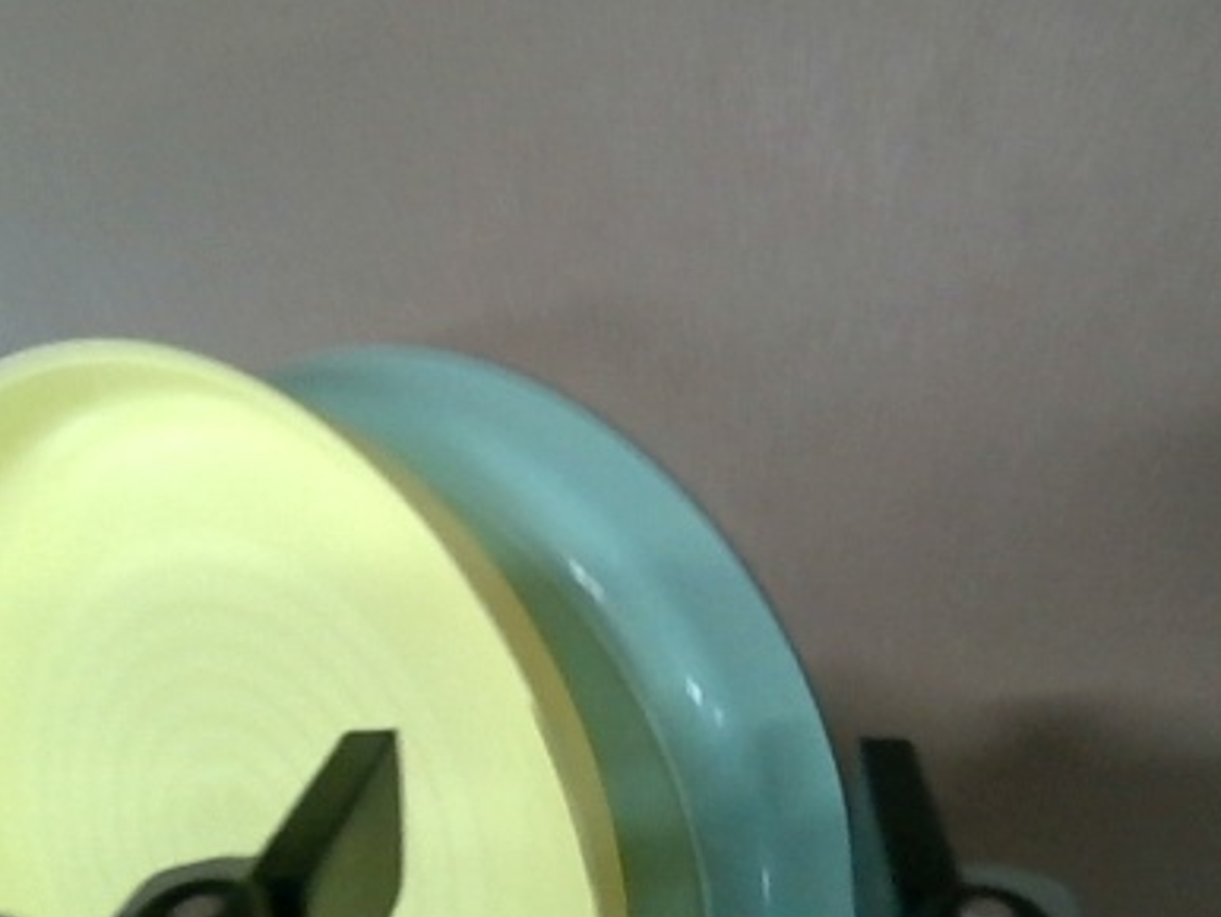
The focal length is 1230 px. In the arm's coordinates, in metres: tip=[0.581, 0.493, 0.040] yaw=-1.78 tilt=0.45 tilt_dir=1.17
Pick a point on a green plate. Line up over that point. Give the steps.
Green plate: pixel (681, 700)
Where the gripper would land: (756, 710)
Gap right in the image ≈ -0.012 m
Gap up in the image ≈ 0.002 m
Image right, in the arm's axes = (cos(yaw), sin(yaw)) = (cos(-1.78), sin(-1.78)) = (-0.208, -0.978)
Image up, in the arm's axes = (-sin(yaw), cos(yaw)) = (0.978, -0.208)
Move = gap right × image right + gap up × image up = -0.012 × (-0.208, -0.978) + 0.002 × (0.978, -0.208) = (0.004, 0.011) m
Goal = tip + move = (0.581, 0.493) + (0.004, 0.011) = (0.585, 0.504) m
Length of the move = √(0.004² + 0.011²) = 0.012 m
Lined up to begin with (within 0.02 m)? 0.012 < 0.02, so yes
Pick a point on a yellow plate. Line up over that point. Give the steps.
Yellow plate: pixel (172, 700)
Where the gripper would land: (756, 710)
Gap right in the image ≈ -0.117 m
Gap up in the image ≈ -0.008 m
Image right, in the arm's axes = (cos(yaw), sin(yaw)) = (cos(-1.78), sin(-1.78)) = (-0.208, -0.978)
Image up, in the arm's axes = (-sin(yaw), cos(yaw)) = (0.978, -0.208)
Move = gap right × image right + gap up × image up = -0.117 × (-0.208, -0.978) + (-0.008) × (0.978, -0.208) = (0.017, 0.116) m
Goal = tip + move = (0.581, 0.493) + (0.017, 0.116) = (0.598, 0.609) m
Length of the move = √(0.017² + 0.116²) = 0.117 m
Lined up to begin with (within 0.02 m)? 0.117 ≥ 0.02, so no
